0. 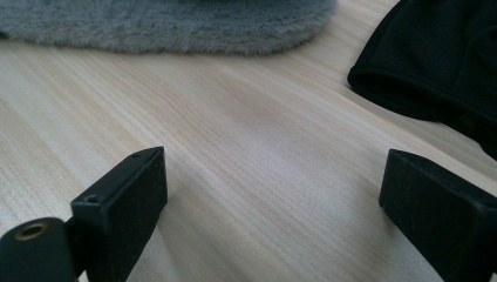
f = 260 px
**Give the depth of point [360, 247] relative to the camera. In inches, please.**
Around 3.7 inches.

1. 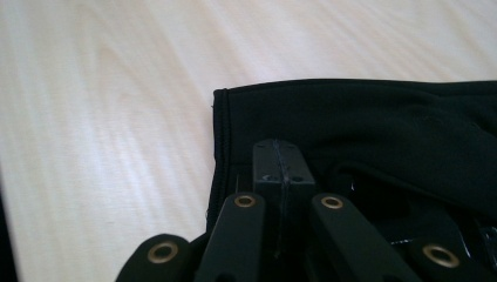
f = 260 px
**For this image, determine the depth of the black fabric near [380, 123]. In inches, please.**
Around 4.3 inches.

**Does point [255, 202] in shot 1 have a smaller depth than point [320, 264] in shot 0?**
Yes.

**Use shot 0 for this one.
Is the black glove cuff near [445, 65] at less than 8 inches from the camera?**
Yes.

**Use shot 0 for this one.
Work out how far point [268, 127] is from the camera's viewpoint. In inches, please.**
Around 4.6 inches.

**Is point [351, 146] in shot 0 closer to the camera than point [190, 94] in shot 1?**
Yes.

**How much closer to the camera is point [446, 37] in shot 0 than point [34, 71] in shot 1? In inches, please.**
1.0 inches.

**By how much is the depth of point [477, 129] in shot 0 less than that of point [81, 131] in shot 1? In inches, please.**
0.9 inches.

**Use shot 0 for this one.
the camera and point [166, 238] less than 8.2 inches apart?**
Yes.

